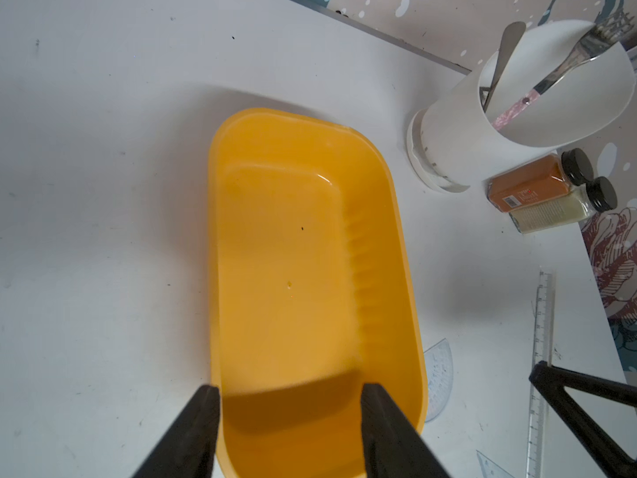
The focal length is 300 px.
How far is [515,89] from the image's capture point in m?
0.351

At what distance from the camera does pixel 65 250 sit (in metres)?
0.193

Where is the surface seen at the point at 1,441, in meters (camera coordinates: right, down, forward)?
(-0.185, 0.110, 0.161)

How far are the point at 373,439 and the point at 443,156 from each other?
0.340m

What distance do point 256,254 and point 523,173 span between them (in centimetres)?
39.2

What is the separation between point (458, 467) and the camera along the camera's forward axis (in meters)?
0.328

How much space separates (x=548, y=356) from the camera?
1.492 feet

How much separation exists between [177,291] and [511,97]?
1.316 ft

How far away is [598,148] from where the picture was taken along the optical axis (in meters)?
0.650

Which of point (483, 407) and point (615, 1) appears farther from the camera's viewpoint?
point (615, 1)

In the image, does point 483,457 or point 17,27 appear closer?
point 17,27

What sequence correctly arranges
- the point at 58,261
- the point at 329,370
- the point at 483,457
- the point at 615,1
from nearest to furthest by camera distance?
the point at 58,261 → the point at 329,370 → the point at 483,457 → the point at 615,1

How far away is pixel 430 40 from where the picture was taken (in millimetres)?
511

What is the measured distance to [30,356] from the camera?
174mm

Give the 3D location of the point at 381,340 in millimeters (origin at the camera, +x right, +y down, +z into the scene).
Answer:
(56, 85, 279)

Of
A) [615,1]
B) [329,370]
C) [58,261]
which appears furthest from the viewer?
[615,1]

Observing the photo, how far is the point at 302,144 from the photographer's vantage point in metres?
0.271

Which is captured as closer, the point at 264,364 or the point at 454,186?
the point at 264,364

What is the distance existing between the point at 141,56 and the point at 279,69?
0.462ft

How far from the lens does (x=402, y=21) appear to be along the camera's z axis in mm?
470

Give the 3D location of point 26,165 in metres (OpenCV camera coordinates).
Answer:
(-0.208, -0.049, 0.191)

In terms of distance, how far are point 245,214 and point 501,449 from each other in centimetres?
38.0

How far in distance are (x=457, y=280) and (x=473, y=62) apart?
0.418 meters
